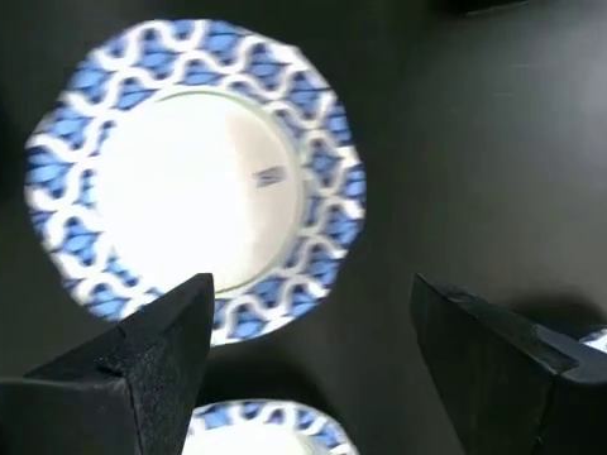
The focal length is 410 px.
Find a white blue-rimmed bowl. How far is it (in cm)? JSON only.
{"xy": [197, 171], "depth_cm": 27.1}
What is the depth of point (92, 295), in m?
0.231
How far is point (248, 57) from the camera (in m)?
0.232
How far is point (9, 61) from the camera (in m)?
0.243
